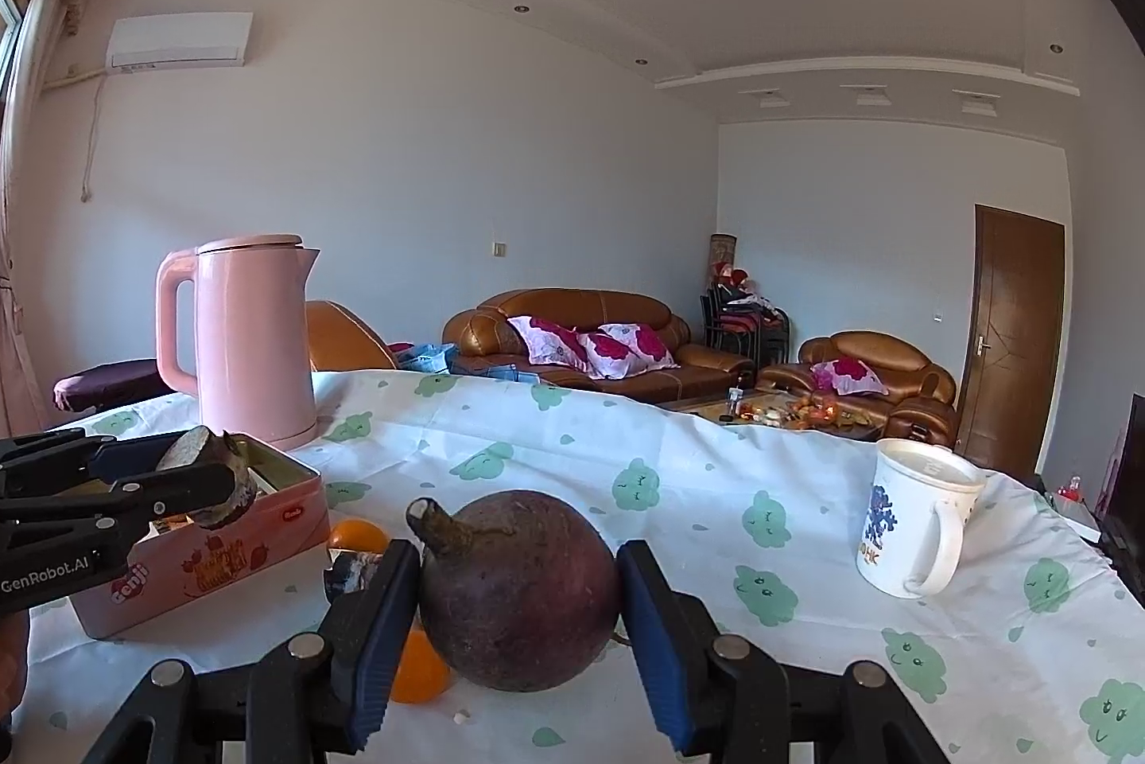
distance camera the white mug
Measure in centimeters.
approximately 23.2 cm
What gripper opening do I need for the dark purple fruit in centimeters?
approximately 4.4 cm
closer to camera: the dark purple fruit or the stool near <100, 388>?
the dark purple fruit
